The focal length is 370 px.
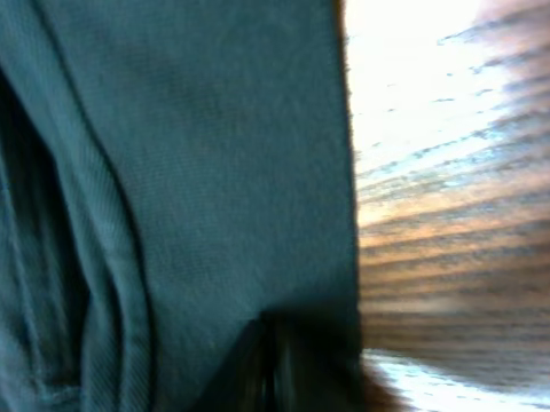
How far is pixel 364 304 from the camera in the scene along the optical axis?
87mm

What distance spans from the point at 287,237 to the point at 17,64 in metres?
0.09

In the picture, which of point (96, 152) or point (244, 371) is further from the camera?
point (96, 152)

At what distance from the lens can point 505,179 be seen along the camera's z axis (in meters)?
0.06

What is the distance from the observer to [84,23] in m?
0.09

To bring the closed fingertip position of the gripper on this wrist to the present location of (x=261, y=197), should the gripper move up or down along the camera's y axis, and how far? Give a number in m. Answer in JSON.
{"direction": "up", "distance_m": 0.036}

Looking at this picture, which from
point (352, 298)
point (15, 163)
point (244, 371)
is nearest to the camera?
point (244, 371)

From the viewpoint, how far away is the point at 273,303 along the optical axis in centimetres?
9.1

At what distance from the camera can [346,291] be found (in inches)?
3.40

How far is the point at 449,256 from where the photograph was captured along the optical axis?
72 millimetres

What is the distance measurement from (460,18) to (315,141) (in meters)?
0.03

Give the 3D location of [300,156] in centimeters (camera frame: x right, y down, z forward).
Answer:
(0.5, -1.1, 7.9)

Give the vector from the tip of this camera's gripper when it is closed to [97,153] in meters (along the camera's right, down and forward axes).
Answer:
(-0.046, -0.048, 0.004)

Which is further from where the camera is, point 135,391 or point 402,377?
point 135,391

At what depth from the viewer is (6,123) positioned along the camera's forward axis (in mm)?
107

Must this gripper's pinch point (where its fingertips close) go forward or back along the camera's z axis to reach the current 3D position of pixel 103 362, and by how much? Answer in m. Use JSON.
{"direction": "forward", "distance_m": 0.018}

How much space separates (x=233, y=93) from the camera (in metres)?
0.08

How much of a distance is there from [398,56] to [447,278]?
4.3 cm

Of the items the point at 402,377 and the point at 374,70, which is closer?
the point at 374,70

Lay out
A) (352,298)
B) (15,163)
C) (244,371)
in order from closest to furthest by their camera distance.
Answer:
(244,371) < (352,298) < (15,163)

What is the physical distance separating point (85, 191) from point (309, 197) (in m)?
0.06

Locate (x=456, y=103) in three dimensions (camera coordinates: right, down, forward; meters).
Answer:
(0.030, -0.017, 0.062)

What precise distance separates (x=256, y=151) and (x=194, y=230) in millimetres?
27

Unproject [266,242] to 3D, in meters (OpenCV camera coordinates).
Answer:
(-0.002, 0.008, 0.087)

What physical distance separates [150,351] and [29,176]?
6.4 centimetres

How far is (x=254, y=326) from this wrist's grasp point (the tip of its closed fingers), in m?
0.01

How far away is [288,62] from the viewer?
2.87 inches
